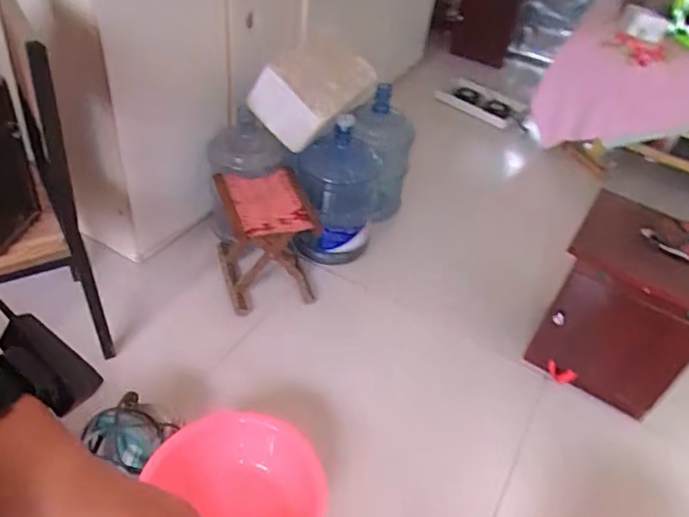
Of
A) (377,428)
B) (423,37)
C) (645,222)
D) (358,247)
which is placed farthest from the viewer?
(423,37)

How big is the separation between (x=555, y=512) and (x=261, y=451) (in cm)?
75.5

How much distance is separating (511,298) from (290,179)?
0.766 m

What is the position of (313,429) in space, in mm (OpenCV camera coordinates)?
(-83, 461, 1503)

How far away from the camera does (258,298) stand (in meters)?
1.689

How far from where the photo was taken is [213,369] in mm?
1569

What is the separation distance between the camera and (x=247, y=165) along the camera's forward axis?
1657 mm

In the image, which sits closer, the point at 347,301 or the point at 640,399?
the point at 640,399

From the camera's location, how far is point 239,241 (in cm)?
169.8

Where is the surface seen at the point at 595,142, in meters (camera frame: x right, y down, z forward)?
(0.959, -0.443, 2.124)

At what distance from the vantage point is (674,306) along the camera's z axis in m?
1.191

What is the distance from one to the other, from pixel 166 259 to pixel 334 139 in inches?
25.39

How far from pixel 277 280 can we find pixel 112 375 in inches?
20.91

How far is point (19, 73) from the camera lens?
4.094ft

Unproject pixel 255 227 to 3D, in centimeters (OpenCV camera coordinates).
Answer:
(-23.5, -8.2, 146.3)

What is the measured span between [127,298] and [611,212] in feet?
4.498

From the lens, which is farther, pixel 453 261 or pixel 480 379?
pixel 453 261

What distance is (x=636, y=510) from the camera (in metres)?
1.398

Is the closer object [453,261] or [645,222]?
[645,222]

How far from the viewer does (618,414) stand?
1454mm

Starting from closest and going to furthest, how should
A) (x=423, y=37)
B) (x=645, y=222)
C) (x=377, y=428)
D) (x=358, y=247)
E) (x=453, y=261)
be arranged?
1. (x=645, y=222)
2. (x=377, y=428)
3. (x=358, y=247)
4. (x=453, y=261)
5. (x=423, y=37)

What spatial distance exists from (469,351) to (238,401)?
26.85 inches

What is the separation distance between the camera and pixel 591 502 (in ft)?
4.649
